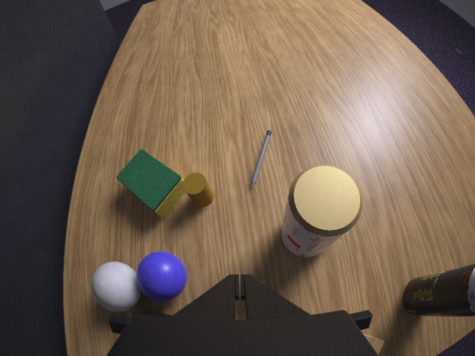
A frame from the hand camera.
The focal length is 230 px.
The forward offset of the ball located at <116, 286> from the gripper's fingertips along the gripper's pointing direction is 7.0 cm.
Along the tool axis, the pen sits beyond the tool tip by 19.6 cm.
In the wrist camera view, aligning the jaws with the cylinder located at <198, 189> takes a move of 5.0 cm left and 4.5 cm up.
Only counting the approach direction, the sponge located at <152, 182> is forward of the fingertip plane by 16.2 cm.
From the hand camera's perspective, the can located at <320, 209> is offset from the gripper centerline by 4.1 cm up.
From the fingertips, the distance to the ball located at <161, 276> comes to 12.0 cm.
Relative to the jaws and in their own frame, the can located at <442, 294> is 20.4 cm right, 4.8 cm down and 0.4 cm back.
